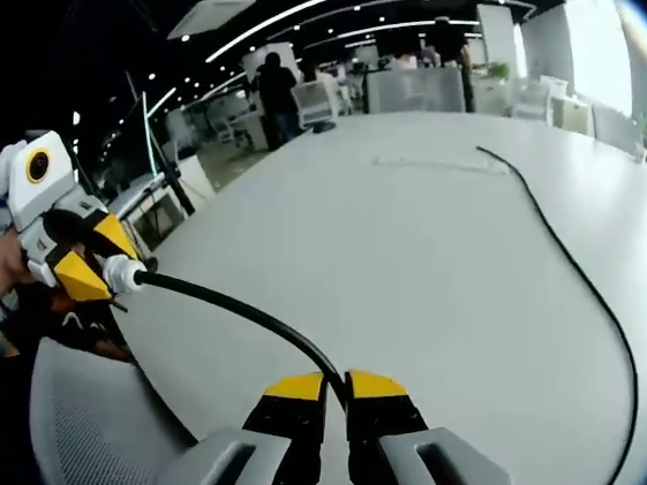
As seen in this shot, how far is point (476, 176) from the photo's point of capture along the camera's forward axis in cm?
38.7

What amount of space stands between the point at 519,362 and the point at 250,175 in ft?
2.523

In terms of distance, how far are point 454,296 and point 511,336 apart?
0.250ft

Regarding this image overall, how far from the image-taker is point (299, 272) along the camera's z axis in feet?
1.042

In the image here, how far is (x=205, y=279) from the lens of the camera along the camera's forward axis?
0.365 m

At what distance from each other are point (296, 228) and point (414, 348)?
26.9 centimetres

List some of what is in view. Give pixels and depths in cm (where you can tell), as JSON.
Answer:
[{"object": "gland", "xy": [126, 274], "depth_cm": 10.1}, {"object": "cable", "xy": [246, 309]}]

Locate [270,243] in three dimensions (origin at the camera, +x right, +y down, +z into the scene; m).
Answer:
(-0.086, 0.002, 0.389)

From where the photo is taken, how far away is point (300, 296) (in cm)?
28.3

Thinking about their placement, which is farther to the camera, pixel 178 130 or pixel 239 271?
pixel 178 130

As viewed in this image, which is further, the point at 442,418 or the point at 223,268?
the point at 223,268

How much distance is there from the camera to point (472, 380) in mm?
151

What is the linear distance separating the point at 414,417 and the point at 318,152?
729 mm

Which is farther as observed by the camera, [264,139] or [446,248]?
[264,139]

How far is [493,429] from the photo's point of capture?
0.363ft

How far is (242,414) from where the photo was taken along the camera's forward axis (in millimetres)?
181

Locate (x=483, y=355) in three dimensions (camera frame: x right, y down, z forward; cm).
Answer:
(14.1, 9.8, 16.4)

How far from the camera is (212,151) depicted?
4.700m
